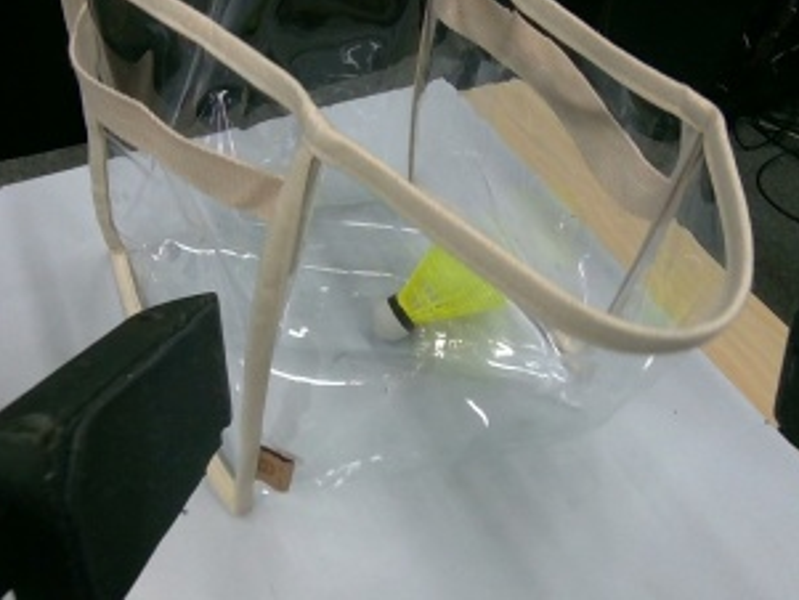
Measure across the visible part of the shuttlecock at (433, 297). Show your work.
Physical span ≈ 3.8 cm
Edge pixels: (422, 262), (441, 320)
Apparent span = √((441 - 422)² + (320 - 262)²) = 61 px
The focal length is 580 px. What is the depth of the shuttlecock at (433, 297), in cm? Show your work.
Depth = focal length × physical span / apparent span = 580 × 3.8 / 61 = 36.1 cm
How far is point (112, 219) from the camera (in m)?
0.358
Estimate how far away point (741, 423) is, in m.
0.358
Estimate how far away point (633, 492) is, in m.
0.324
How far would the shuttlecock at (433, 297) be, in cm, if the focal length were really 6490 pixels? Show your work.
Depth = focal length × physical span / apparent span = 6490 × 3.8 / 61 = 404.3 cm
